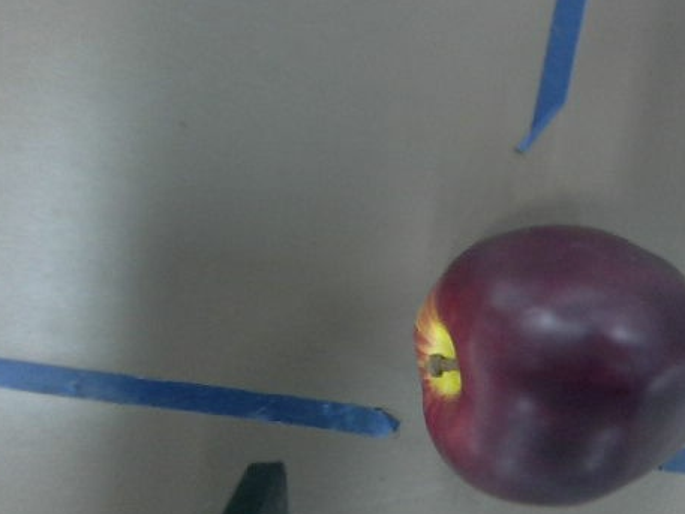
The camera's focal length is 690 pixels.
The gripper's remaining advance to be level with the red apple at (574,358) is 3 cm.
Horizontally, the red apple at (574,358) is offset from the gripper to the right.
